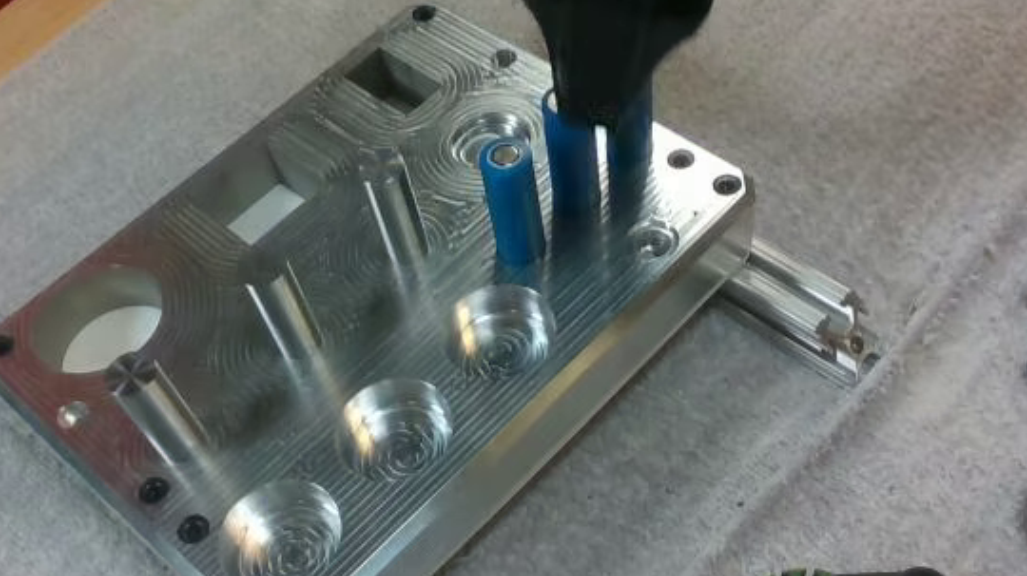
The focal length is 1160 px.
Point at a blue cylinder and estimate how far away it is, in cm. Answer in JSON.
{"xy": [506, 162], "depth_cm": 37.4}
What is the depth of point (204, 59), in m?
0.565
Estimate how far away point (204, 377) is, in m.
0.397
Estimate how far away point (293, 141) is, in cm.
45.1
